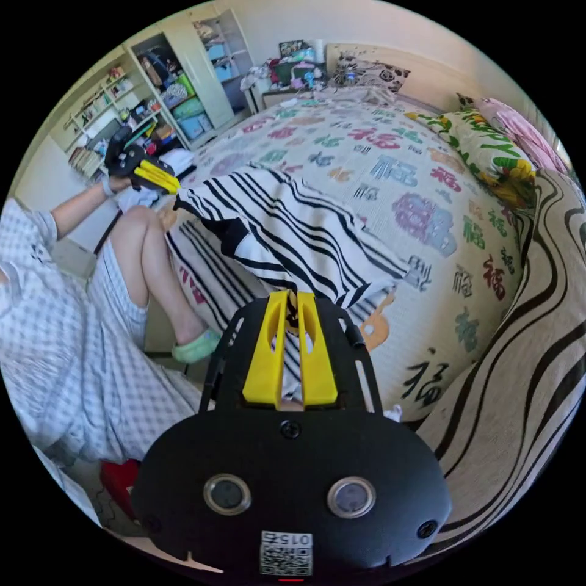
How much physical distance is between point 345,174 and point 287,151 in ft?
0.728

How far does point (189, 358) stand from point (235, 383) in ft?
1.352

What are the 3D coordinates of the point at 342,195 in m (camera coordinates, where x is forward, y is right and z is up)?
(0.329, 0.107, 0.225)

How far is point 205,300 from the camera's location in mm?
338

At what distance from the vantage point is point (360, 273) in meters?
0.266

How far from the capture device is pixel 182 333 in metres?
0.376

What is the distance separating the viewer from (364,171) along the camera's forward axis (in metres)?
0.344

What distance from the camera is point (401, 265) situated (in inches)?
10.55

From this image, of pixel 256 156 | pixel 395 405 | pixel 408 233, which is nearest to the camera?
pixel 395 405

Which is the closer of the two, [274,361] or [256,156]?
[274,361]

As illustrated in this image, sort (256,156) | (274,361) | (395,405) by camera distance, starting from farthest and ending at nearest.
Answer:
(256,156)
(395,405)
(274,361)

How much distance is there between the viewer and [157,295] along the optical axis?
1.211ft

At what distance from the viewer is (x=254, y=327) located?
8.8 centimetres

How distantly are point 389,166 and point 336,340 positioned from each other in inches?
20.62

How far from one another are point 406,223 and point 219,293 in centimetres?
40.2

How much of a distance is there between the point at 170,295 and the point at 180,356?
15.9cm

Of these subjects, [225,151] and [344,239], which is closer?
[344,239]

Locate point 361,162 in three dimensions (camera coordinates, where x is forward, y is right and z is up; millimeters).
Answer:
(356, 180, 362)

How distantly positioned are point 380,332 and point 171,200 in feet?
2.541

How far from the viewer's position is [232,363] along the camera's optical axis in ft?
0.230

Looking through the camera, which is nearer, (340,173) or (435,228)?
(435,228)

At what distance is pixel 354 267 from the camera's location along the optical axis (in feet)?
0.884

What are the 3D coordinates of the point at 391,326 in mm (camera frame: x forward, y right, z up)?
(250, 158, -47)
